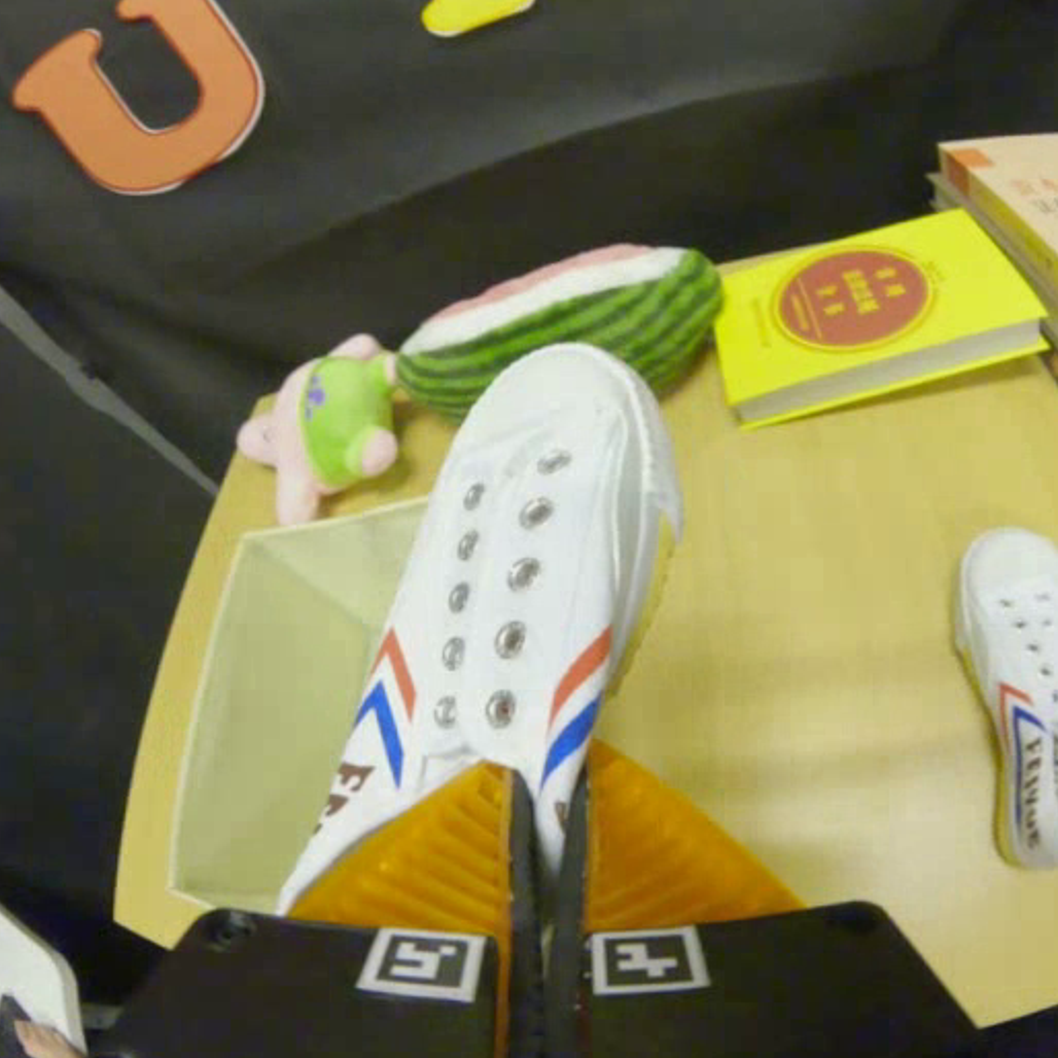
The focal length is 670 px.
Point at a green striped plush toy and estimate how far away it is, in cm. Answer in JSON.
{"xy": [622, 297], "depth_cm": 49.4}
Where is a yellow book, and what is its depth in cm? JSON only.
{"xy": [888, 307], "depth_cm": 47.2}
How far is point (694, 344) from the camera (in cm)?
54.2
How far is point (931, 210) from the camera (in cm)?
60.5
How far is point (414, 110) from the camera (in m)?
0.564
